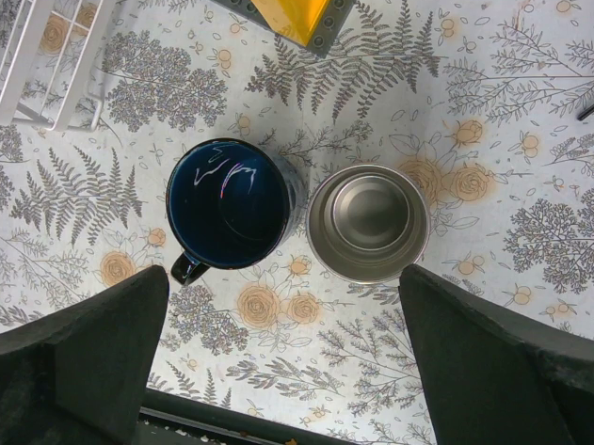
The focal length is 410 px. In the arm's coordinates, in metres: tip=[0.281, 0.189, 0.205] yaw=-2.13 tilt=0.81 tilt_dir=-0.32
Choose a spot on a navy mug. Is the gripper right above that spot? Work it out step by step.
Navy mug: pixel (235, 186)
Going straight down, the gripper lands at: (343, 224)
Offset right in the image ≈ -0.091 m
Offset up in the image ≈ 0.031 m
Image right, in the arm's axes = (cos(yaw), sin(yaw)) = (cos(-2.13), sin(-2.13)) = (-0.531, -0.848)
Image up, in the arm's axes = (-sin(yaw), cos(yaw)) = (0.848, -0.531)
Move = offset right * image right + offset up * image up = -0.091 * (-0.531, -0.848) + 0.031 * (0.848, -0.531) = (0.075, 0.061) m
Goal = tip + move = (0.281, 0.189) + (0.075, 0.061) = (0.356, 0.250) m
Distance to move = sqrt(0.075^2 + 0.061^2) = 0.097 m
Lined up (within 0.02 m)? 0.097 >= 0.02, so no
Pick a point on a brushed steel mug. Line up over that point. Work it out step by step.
Brushed steel mug: pixel (368, 218)
Going straight down, the gripper lands at: (343, 224)
Offset right in the image ≈ 0.021 m
Offset up in the image ≈ 0.005 m
Image right, in the arm's axes = (cos(yaw), sin(yaw)) = (cos(-2.13), sin(-2.13)) = (-0.531, -0.848)
Image up, in the arm's axes = (-sin(yaw), cos(yaw)) = (0.848, -0.531)
Move = offset right * image right + offset up * image up = 0.021 * (-0.531, -0.848) + 0.005 * (0.848, -0.531) = (-0.007, -0.020) m
Goal = tip + move = (0.281, 0.189) + (-0.007, -0.020) = (0.274, 0.169) m
Distance to move = sqrt((-0.007)^2 + (-0.020)^2) = 0.021 m
Lined up already (within 0.02 m)? 0.021 >= 0.02, so no
